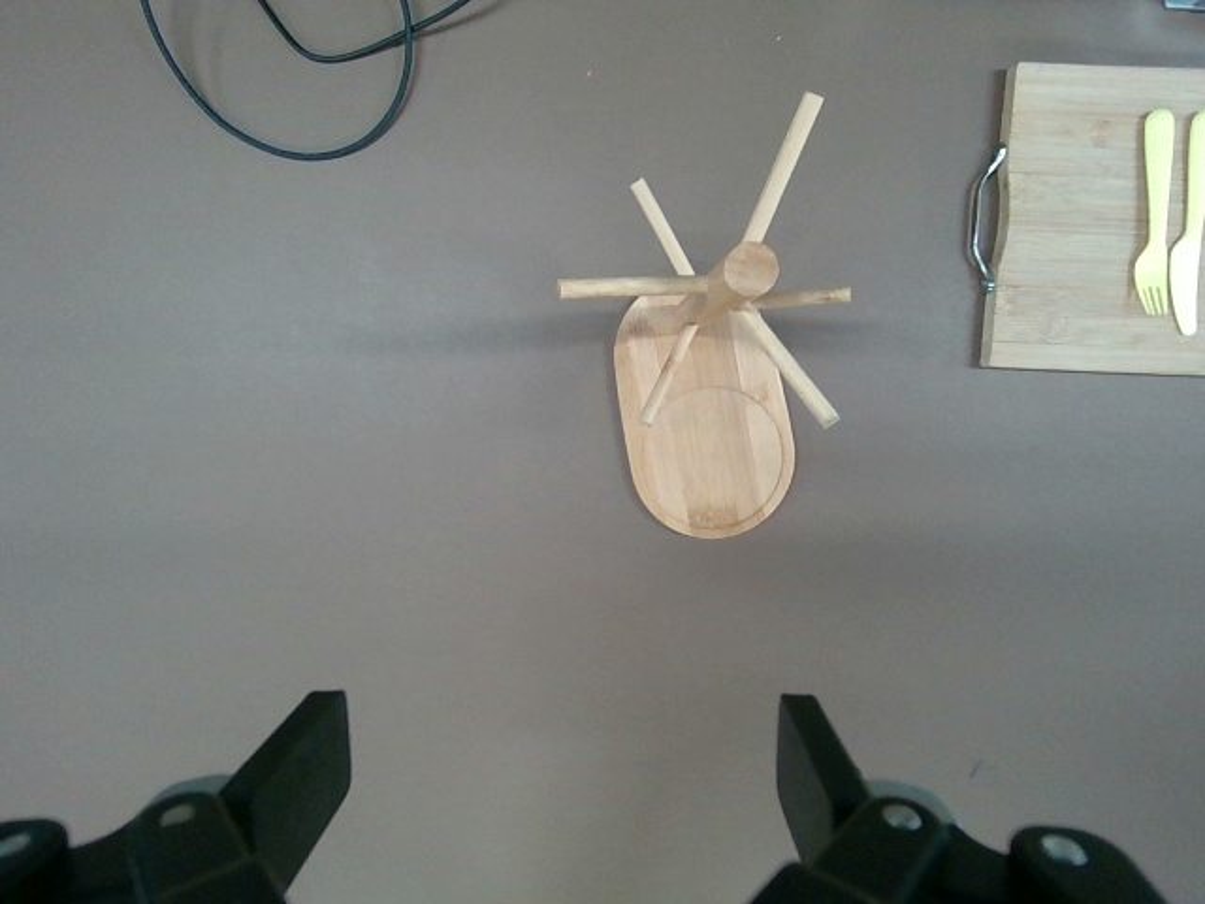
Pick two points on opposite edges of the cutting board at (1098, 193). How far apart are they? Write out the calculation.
Real size ≈ 23.7 cm
Opposite edges: (1092, 369), (1103, 66)
Size in pixels = √((1103 - 1092)² + (369 - 66)²) = 303 px
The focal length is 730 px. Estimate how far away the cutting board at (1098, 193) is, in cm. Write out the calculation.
Depth = focal length · real size / size in pixels = 730 · 23.7 / 303 = 57.1 cm
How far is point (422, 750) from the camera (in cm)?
64.9
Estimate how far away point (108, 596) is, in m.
0.632
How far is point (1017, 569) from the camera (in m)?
0.632
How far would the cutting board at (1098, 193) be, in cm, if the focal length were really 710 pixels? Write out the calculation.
Depth = focal length · real size / size in pixels = 710 · 23.7 / 303 = 55.5 cm
